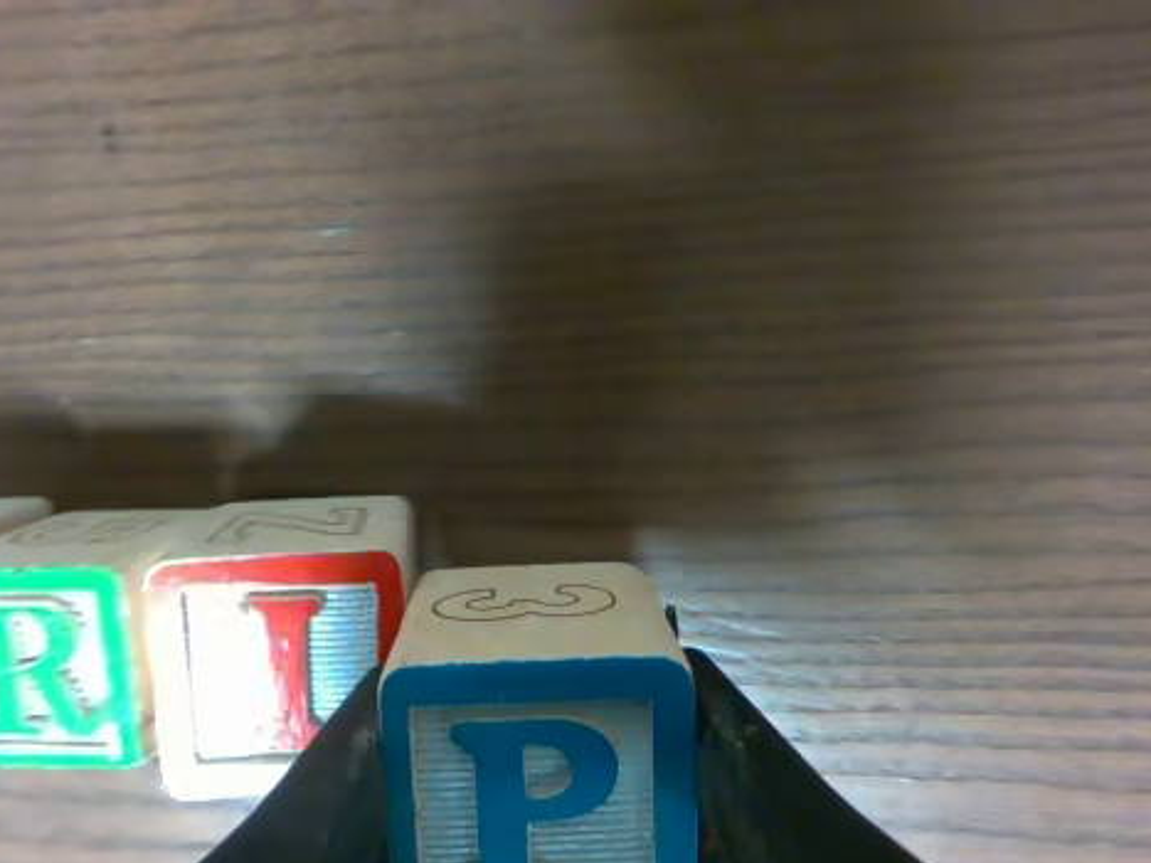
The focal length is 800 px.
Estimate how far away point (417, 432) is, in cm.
12.3
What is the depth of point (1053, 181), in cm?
10.8
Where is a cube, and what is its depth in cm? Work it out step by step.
Location: (538, 686)
Endpoints: (383, 726), (693, 726)
Span in the image = 693 - 383 = 310 px
True span ≈ 3.0 cm
Distance from the camera = focal length × true span / span in the image = 800 × 3.0 / 310 = 7.7 cm
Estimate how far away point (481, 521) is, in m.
0.12
